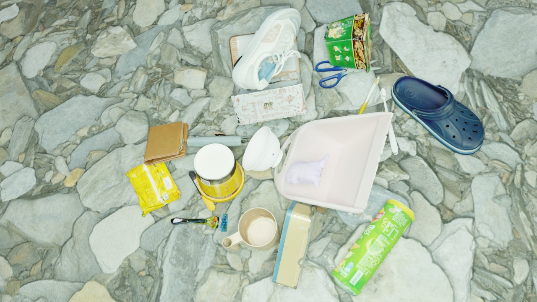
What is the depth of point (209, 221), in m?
0.918
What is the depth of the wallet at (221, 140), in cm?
95.1
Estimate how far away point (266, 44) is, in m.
0.830
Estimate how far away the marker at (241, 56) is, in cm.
94.2
